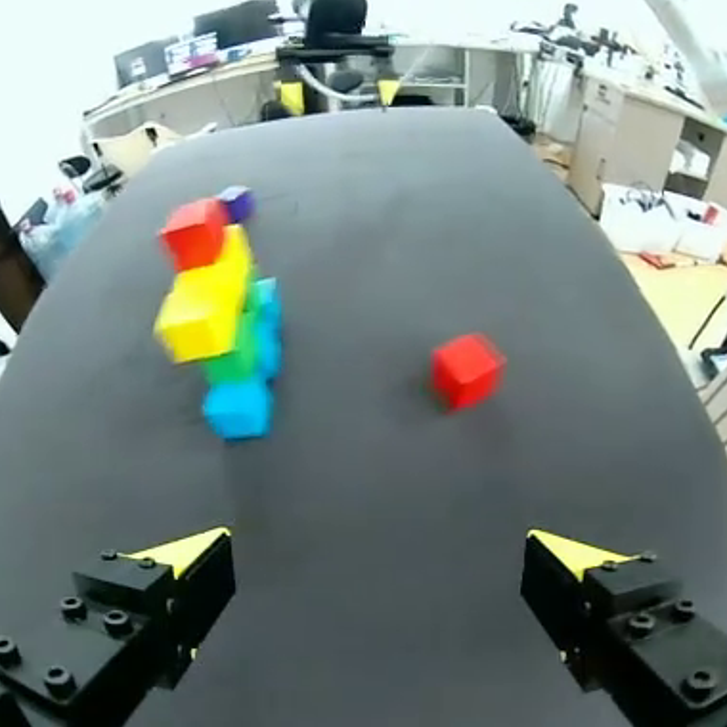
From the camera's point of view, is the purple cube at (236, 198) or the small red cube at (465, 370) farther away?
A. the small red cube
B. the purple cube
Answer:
B
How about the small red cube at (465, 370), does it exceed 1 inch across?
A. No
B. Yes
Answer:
B
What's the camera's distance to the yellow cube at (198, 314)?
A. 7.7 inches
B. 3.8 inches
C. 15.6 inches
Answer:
A
